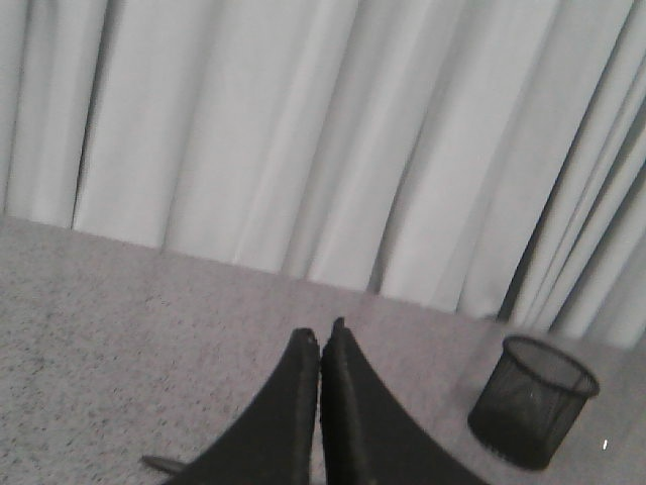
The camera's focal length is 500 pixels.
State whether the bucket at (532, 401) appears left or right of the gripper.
Right

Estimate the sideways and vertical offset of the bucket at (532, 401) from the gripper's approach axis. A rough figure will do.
Right: 8 in, then down: 9 in

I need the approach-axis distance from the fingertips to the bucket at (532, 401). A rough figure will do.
11 in

